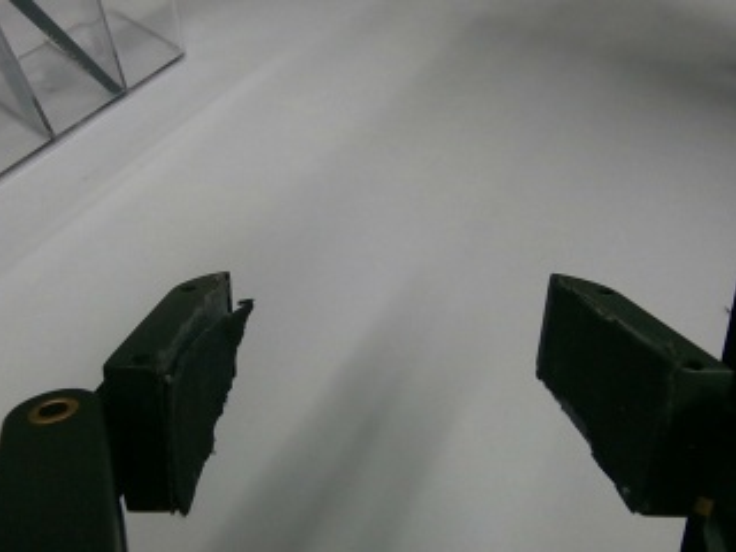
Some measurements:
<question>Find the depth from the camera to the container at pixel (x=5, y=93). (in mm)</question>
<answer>Around 181 mm</answer>
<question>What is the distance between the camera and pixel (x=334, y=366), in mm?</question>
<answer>Around 181 mm</answer>
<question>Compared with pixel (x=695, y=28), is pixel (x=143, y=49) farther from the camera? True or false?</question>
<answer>False</answer>
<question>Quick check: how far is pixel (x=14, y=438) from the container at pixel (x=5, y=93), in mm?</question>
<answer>Around 177 mm</answer>
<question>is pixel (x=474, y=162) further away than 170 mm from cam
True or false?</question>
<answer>True</answer>
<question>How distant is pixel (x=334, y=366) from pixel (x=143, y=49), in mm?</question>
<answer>Around 172 mm</answer>
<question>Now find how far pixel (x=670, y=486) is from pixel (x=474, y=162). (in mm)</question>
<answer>Around 193 mm</answer>
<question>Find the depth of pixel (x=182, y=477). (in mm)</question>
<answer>Around 70 mm</answer>
